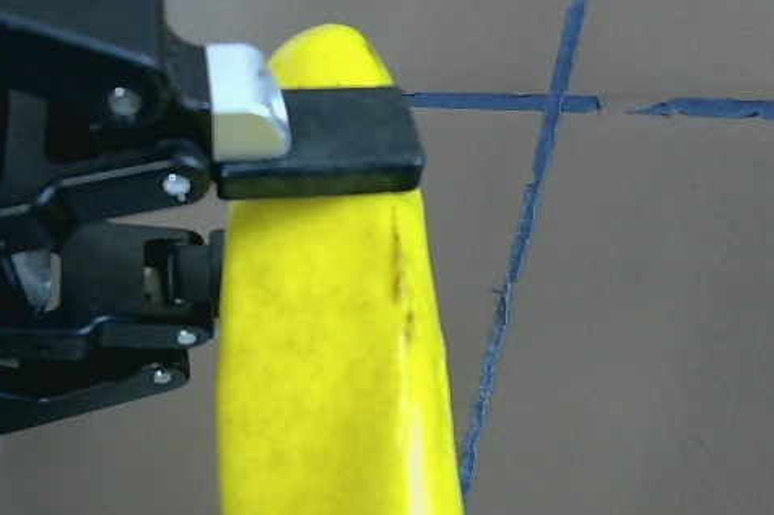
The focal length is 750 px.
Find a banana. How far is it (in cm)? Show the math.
Location: (342, 510)
Endpoints: (220, 471), (455, 447)
Size in pixels = √((455 − 220)² + (471 − 447)²) = 236 px
True size ≈ 4.2 cm
Distance from the camera = focal length × true size / size in pixels = 750 × 4.2 / 236 = 13.3 cm
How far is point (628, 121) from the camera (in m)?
0.398
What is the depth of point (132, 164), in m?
0.135
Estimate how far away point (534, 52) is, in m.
0.431
